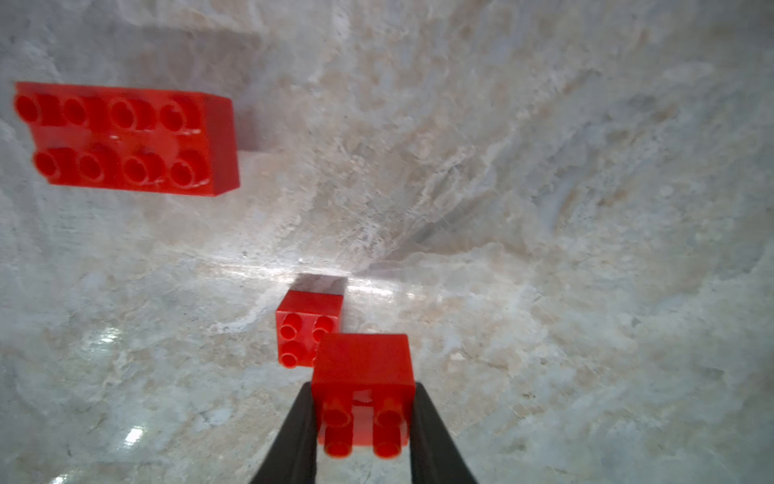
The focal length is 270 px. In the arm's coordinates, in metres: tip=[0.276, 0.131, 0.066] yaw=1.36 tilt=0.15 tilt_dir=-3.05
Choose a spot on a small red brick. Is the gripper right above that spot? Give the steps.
Small red brick: pixel (363, 364)
Where the gripper would land: (372, 397)
Offset right in the image: about -0.003 m
Offset up in the image: about 0.017 m
Image right, in the arm's axes = (cos(yaw), sin(yaw)) = (cos(1.36), sin(1.36)) = (0.209, 0.978)
Image up, in the arm's axes = (-sin(yaw), cos(yaw)) = (-0.978, 0.209)
Move = offset right * image right + offset up * image up = -0.003 * (0.209, 0.978) + 0.017 * (-0.978, 0.209) = (-0.017, 0.001) m
New position = tip + move = (0.276, 0.131) + (-0.017, 0.001) = (0.259, 0.132) m
Length of the move = sqrt((-0.017)^2 + 0.001^2) = 0.017 m
Lined up (within 0.02 m)? 0.017 < 0.02, so yes
